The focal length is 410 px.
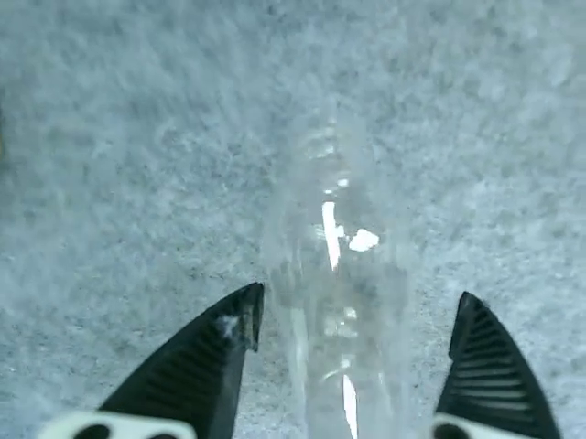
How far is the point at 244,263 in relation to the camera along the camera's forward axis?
15.0 centimetres

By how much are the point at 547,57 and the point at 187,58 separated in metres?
0.098

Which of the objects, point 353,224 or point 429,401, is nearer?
point 353,224

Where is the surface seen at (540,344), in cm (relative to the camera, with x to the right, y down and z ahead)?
(8.8, 4.6, 15.4)

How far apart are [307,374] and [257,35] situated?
132 mm

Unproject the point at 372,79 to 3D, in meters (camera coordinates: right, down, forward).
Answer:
(0.019, -0.040, 0.116)

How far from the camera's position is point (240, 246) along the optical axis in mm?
147

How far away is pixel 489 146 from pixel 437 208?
0.024 metres

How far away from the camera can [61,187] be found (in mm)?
142

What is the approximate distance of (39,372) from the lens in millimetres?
191

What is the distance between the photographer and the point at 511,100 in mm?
115

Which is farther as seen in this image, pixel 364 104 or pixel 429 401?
pixel 429 401

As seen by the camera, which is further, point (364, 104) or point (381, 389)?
point (381, 389)

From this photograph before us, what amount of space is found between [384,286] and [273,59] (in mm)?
85

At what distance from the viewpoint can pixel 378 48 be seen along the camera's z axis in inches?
4.42

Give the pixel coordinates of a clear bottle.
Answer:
(335,229)

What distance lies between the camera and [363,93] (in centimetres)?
11.8

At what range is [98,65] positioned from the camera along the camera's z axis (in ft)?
0.399
